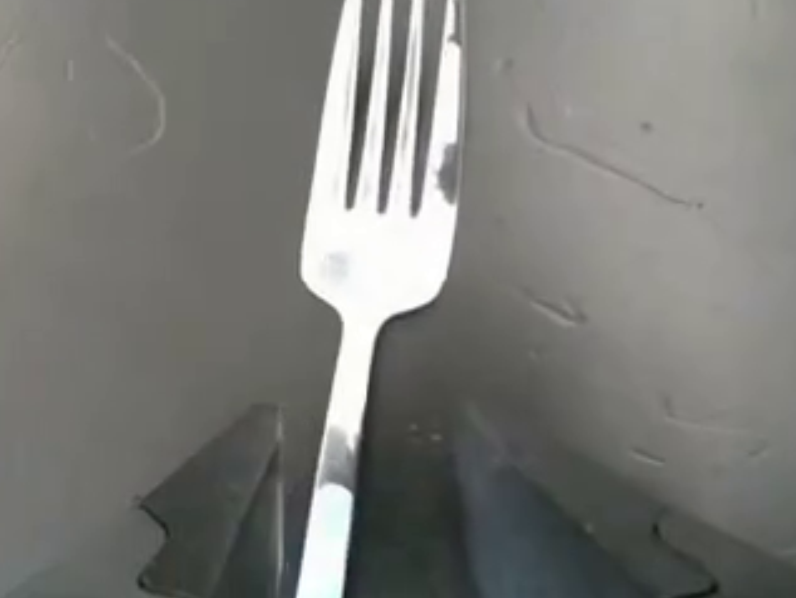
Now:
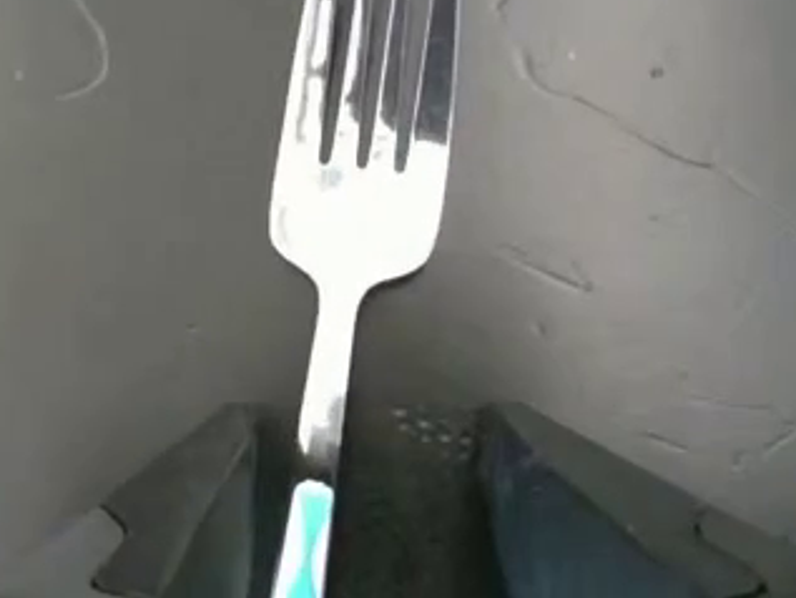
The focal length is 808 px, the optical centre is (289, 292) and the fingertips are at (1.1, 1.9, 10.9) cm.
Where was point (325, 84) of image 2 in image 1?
[349, 142]
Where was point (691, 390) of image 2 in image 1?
[672, 410]
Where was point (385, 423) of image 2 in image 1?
[399, 436]
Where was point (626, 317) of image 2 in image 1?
[615, 345]
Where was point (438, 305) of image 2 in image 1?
[448, 333]
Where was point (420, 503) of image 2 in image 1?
[429, 507]
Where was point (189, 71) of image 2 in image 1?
[235, 129]
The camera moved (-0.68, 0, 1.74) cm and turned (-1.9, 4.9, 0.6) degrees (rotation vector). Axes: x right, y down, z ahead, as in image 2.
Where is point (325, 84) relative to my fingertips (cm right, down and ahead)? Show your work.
Same point in image 1: (349, 142)
Lens distortion: small
Corrected for the turn = (349, 142) rotated by (1.9, -4.9, -0.6) degrees = (278, 114)
Disparity in x = 278 - 325 = -47 px
Pixels from centre = 278 - 289 = -11 px
Depth = (focal length * move right - pixels from centre * move ahead) / disparity = (808 * (-0.68) - (-11) * 1.74) / (-47) = (-549.44 - (-19.14)) / (-47) = -530.3 / (-47) = 11.3 cm
Right of the camera = (x - centre x) * depth / focal length = (325 - 289) * 11.3 / 808 = 0.5 cm
Down from the camera = (y - centre y) * depth / focal length = (84 - 292) * 11.3 / 808 = -2.9 cm
Offset = (right, down, depth) - fingertips = (0.5, -2.9, 11.3) - (1.1, 1.9, 10.9) = (-0.6, -4.8, 0.4) cm
Between the fingers? no
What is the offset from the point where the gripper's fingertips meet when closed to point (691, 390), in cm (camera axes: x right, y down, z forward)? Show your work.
Same point in image 1: (672, 410)
Lens distortion: small
Corrected for the turn = (672, 410) rotated by (1.9, -4.9, -0.6) degrees = (590, 376)
Disparity in x = 590 - 691 = -101 px
Pixels from centre = 590 - 289 = 301 px
Depth = (focal length * move right - pixels from centre * move ahead) / disparity = (808 * (-0.68) - 301 * 1.74) / (-101) = (-549.44 - 523.74) / (-101) = -1073.18 / (-101) = 10.6 cm
Right of the camera = (x - centre x) * depth / focal length = (691 - 289) * 10.6 / 808 = 5.3 cm
Down from the camera = (y - centre y) * depth / focal length = (390 - 292) * 10.6 / 808 = 1.3 cm
Offset = (right, down, depth) - fingertips = (5.3, 1.3, 10.6) - (1.1, 1.9, 10.9) = (4.2, -0.6, -0.3) cm
Between the fingers? maybe
